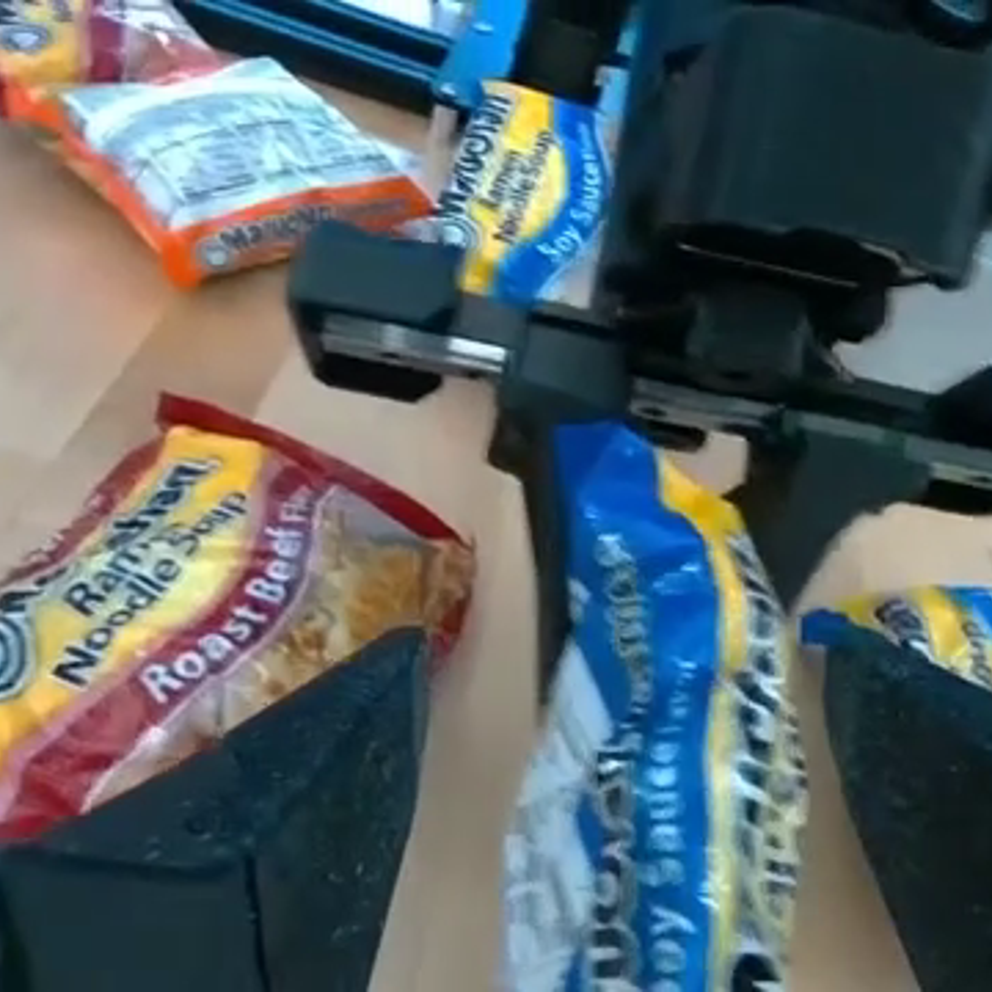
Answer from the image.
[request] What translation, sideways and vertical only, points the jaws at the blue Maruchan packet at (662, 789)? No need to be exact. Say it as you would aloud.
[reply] right: one centimetre and down: three centimetres
